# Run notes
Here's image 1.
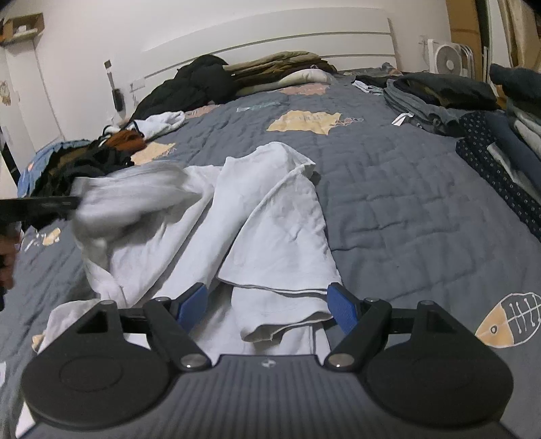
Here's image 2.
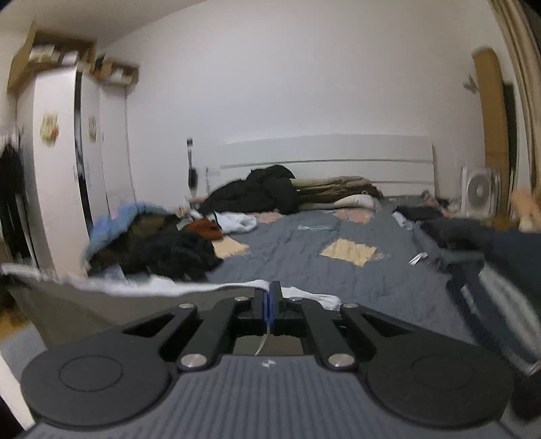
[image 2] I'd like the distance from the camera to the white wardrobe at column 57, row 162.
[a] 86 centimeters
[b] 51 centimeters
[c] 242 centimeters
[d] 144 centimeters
d
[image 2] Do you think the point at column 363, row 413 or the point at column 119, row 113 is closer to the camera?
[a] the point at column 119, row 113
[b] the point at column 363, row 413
b
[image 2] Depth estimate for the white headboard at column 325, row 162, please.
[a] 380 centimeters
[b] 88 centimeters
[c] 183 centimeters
c
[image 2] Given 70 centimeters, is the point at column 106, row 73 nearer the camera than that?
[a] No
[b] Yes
a
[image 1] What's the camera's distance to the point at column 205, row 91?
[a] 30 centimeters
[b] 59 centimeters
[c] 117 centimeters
c
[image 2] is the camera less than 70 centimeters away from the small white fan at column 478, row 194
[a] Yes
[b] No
b
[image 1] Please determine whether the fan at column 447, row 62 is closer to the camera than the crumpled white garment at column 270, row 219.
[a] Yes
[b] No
b
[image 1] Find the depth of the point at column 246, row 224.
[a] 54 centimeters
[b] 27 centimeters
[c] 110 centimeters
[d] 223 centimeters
b
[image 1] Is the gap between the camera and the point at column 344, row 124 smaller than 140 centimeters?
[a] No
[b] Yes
b
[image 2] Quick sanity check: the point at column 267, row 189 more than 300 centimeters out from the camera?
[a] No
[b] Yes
a
